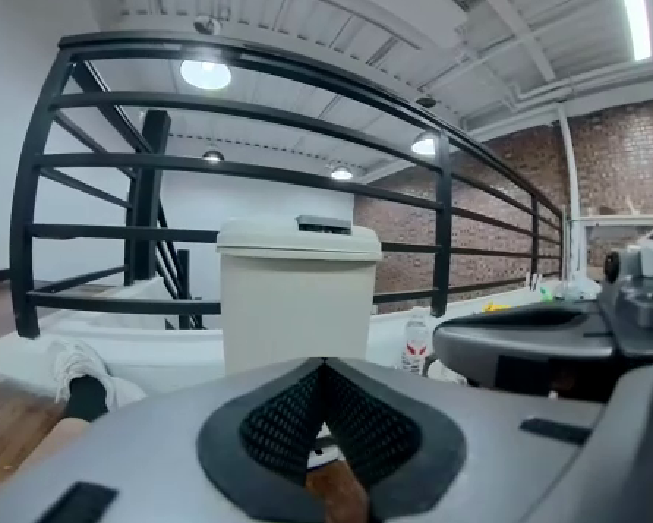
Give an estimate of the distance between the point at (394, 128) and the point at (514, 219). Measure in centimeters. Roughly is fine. 247 centimeters
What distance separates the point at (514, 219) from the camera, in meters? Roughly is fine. 2.76 meters
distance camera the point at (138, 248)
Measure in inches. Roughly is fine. 44 inches
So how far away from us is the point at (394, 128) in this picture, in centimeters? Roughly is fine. 339 centimeters
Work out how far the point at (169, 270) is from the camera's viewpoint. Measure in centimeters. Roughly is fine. 188 centimeters
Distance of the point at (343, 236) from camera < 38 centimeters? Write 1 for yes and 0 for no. 1
